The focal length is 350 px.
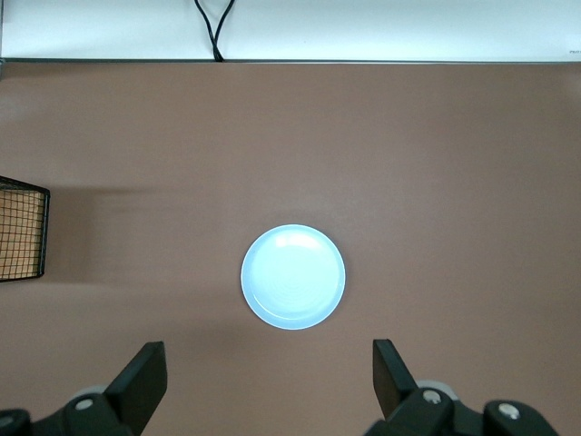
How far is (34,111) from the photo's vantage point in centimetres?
64.2

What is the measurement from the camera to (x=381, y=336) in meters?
0.633

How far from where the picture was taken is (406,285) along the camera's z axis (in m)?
0.642

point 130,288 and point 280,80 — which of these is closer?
point 130,288

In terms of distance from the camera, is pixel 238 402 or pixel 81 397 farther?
pixel 238 402

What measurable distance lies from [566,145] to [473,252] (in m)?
0.282

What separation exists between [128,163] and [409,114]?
1.754 ft

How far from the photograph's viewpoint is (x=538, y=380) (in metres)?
0.636

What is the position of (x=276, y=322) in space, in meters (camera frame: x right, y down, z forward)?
(-0.029, 0.182, 0.623)

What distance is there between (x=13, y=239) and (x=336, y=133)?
1.945 ft

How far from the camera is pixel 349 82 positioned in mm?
669

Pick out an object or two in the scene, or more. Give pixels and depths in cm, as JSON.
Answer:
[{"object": "plate", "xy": [292, 277], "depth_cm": 63.5}]

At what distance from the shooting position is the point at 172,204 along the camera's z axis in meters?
0.638

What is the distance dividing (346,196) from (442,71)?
1.028 feet

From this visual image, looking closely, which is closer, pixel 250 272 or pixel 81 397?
pixel 81 397

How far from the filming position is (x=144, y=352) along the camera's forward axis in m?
0.137

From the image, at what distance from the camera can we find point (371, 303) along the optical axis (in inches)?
25.11

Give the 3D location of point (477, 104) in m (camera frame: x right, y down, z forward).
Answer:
(0.357, -0.222, 0.675)
